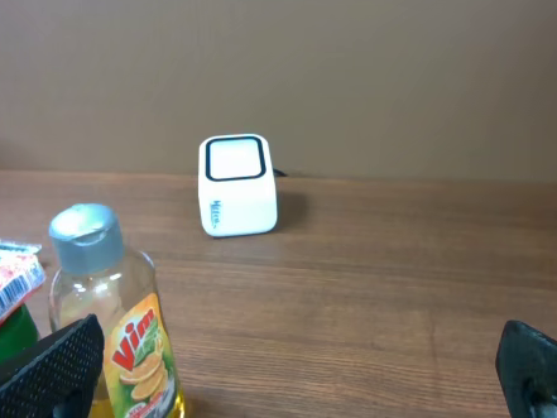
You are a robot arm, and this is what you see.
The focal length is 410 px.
**For a two-finger grasp, how wide is the white rounded-rectangular scanner? Answer in cm. A rough figure will do. Reply in plain English.**
Something like 9 cm.

